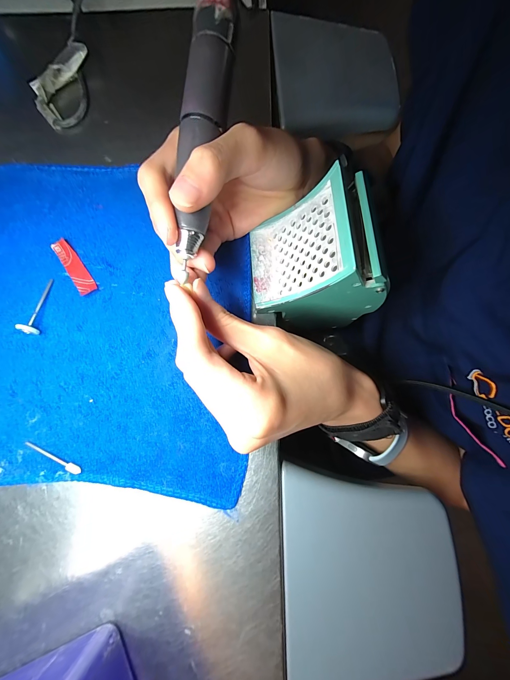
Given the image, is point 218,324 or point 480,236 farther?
point 480,236

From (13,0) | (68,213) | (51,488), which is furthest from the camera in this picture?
(13,0)

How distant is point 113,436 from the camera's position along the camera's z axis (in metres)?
0.201

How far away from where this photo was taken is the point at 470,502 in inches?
10.88

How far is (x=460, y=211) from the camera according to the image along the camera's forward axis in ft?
0.683

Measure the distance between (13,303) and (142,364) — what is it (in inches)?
4.70

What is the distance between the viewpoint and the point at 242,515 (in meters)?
0.196

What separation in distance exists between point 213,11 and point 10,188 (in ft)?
0.723

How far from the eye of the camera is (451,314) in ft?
0.688

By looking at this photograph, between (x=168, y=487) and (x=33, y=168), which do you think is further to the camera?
(x=33, y=168)

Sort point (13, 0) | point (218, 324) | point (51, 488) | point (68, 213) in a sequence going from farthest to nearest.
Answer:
1. point (13, 0)
2. point (68, 213)
3. point (51, 488)
4. point (218, 324)

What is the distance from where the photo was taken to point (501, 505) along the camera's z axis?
0.230 metres

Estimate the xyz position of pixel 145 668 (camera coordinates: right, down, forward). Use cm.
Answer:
(-7.2, 21.6, 17.6)

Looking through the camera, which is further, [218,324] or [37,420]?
[37,420]

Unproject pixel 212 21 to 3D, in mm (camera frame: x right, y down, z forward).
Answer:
(-24, -178, 150)

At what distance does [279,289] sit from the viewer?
0.217 m

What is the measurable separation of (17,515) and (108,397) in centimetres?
10.0

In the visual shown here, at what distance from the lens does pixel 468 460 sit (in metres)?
0.273

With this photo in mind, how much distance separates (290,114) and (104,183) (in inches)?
7.53

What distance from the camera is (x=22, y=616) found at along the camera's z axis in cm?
18.1

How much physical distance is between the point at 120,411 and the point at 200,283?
11.9 centimetres

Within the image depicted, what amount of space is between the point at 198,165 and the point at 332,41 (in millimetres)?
313

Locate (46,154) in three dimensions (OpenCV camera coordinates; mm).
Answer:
(-191, -169, 245)
